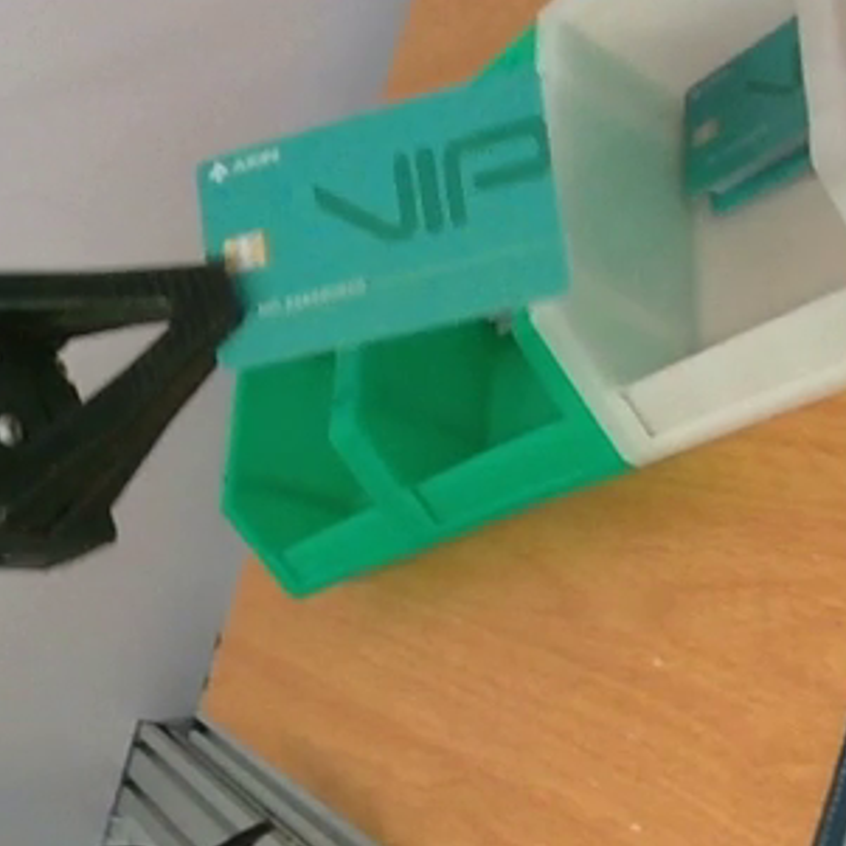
Prompt: How long would the teal card seen at (400, 220) be if I held it up to a ruler? Report lengths in cm. Answer in JSON.
Response: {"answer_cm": 8.0}

Prompt: Planning a pinch grasp on the teal card seen at (400, 220): how wide is it? Report lengths in cm. Answer in JSON.
Response: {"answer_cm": 5.3}

Prompt: If I'm looking through this camera, how far away is the teal card seen at (400, 220)? Report lengths in cm. Answer in JSON.
Response: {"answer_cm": 25.5}

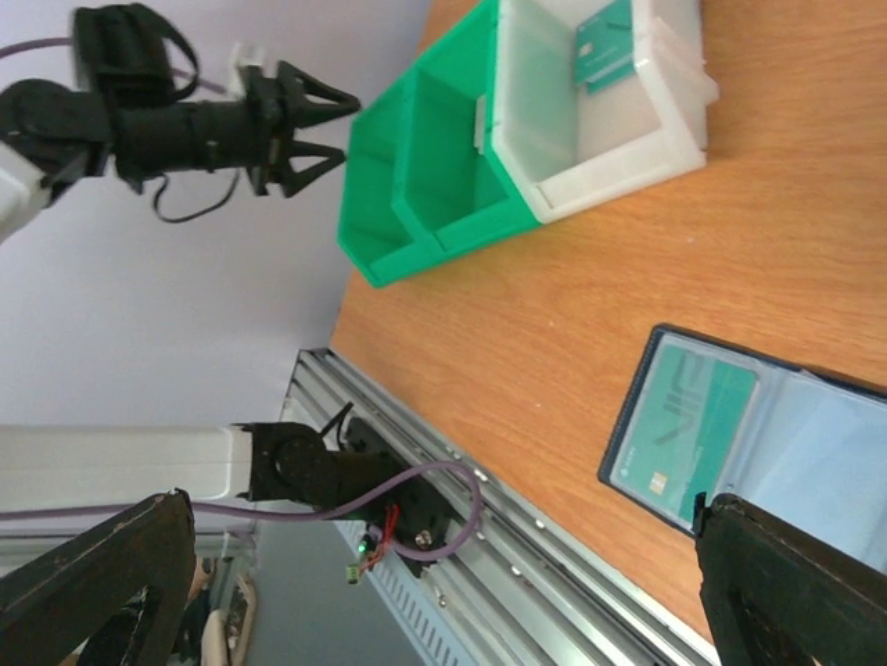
Prompt: How long would the teal credit card seen at (695, 398) be if I held it up to a ruler? Report lengths in cm. Answer in JSON.
Response: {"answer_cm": 9.0}

Prompt: Planning a pinch grasp on the teal credit card seen at (695, 398): how wide is it? Report lengths in cm. Answer in JSON.
Response: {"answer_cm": 5.7}

Prompt: If I'm looking through this camera, how far away is the white plastic bin? Report lengths in cm. Answer in JSON.
Response: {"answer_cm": 40.6}

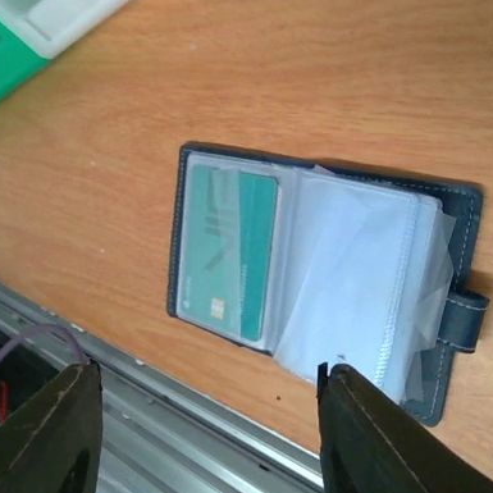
Prompt: If I'm looking through this camera, how far away is the card holder? Report lengths in cm. Answer in JSON.
Response: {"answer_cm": 19.4}

